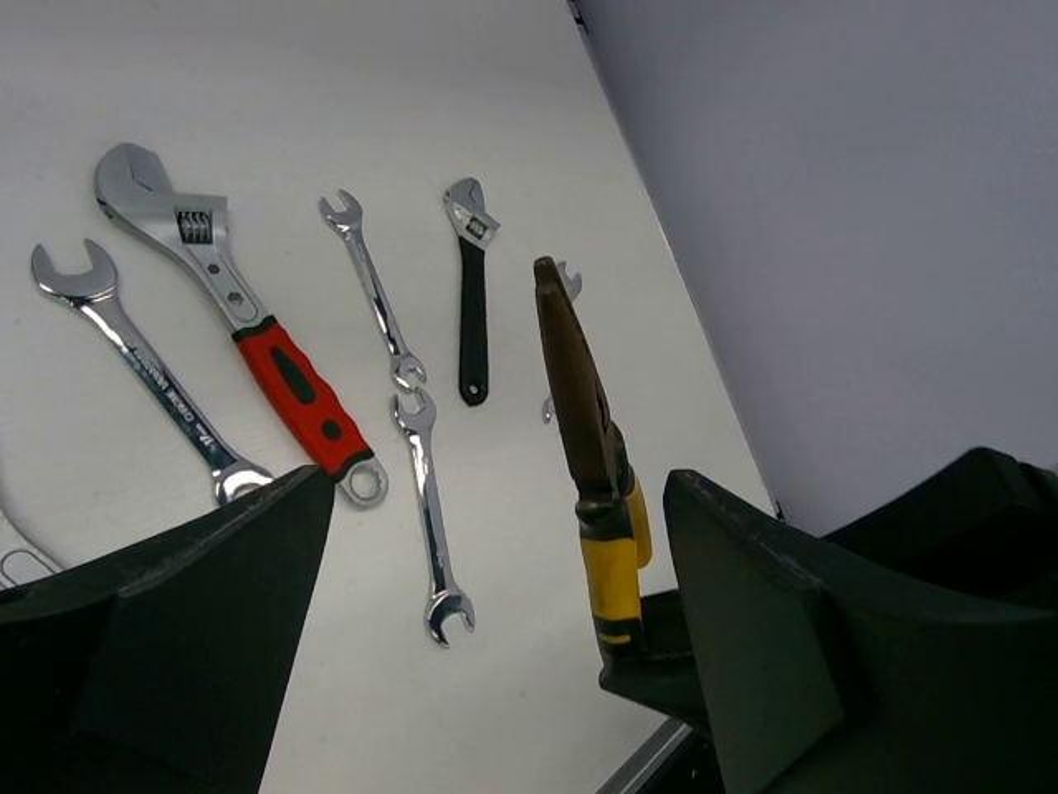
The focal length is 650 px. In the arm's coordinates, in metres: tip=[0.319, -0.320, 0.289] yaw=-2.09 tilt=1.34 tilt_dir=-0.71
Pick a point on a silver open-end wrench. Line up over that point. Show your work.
Silver open-end wrench: at (149, 373)
Going straight down, the gripper lands at: (202, 584)
Offset right in the image: about -0.048 m
Offset up in the image: about 0.106 m
Image right, in the arm's axes = (cos(yaw), sin(yaw)) = (cos(-2.09), sin(-2.09)) = (-0.496, -0.868)
Image up, in the arm's axes = (-sin(yaw), cos(yaw)) = (0.868, -0.496)
Move = offset right * image right + offset up * image up = -0.048 * (-0.496, -0.868) + 0.106 * (0.868, -0.496) = (0.116, -0.011) m
New position = tip + move = (0.319, -0.320) + (0.116, -0.011) = (0.435, -0.331) m
Length of the move = sqrt(0.116^2 + (-0.011)^2) = 0.117 m
Lined up already (within 0.02 m)? 0.117 >= 0.02, so no
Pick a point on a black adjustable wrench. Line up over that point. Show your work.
Black adjustable wrench: at (471, 298)
Going straight down, the gripper lands at: (202, 584)
Offset right in the image: about 0.150 m
Offset up in the image: about 0.225 m
Image right, in the arm's axes = (cos(yaw), sin(yaw)) = (cos(-2.09), sin(-2.09)) = (-0.496, -0.868)
Image up, in the arm's axes = (-sin(yaw), cos(yaw)) = (0.868, -0.496)
Move = offset right * image right + offset up * image up = 0.150 * (-0.496, -0.868) + 0.225 * (0.868, -0.496) = (0.121, -0.242) m
New position = tip + move = (0.319, -0.320) + (0.121, -0.242) = (0.440, -0.562) m
Length of the move = sqrt(0.121^2 + (-0.242)^2) = 0.271 m
Lined up already (within 0.02 m)? 0.271 >= 0.02, so no
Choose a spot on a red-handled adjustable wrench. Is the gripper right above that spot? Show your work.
Red-handled adjustable wrench: at (248, 339)
Going straight down, the gripper lands at: (202, 584)
Offset right in the image: about -0.004 m
Offset up in the image: about 0.137 m
Image right, in the arm's axes = (cos(yaw), sin(yaw)) = (cos(-2.09), sin(-2.09)) = (-0.496, -0.868)
Image up, in the arm's axes = (-sin(yaw), cos(yaw)) = (0.868, -0.496)
Move = offset right * image right + offset up * image up = -0.004 * (-0.496, -0.868) + 0.137 * (0.868, -0.496) = (0.121, -0.064) m
New position = tip + move = (0.319, -0.320) + (0.121, -0.064) = (0.440, -0.384) m
Length of the move = sqrt(0.121^2 + (-0.064)^2) = 0.137 m
Lined up (within 0.02 m)? 0.137 >= 0.02, so no
